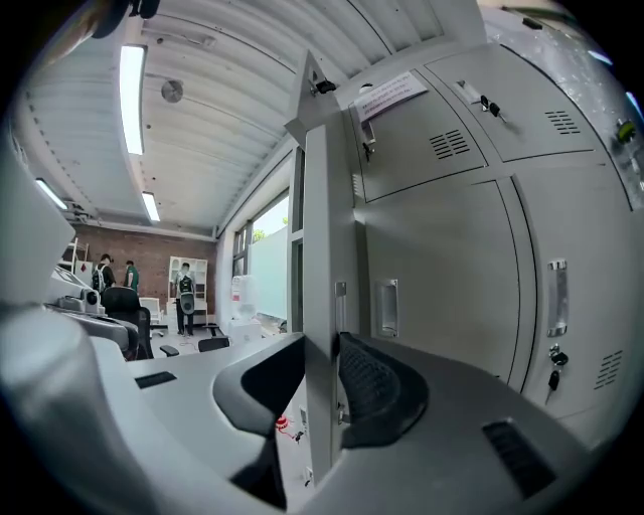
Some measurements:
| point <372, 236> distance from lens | 12.1 inches. |
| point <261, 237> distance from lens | 106.7 inches. |
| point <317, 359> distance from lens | 3.7 inches. |
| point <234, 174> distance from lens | 80.0 inches. |
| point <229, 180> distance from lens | 84.5 inches. |
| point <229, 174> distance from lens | 79.0 inches. |
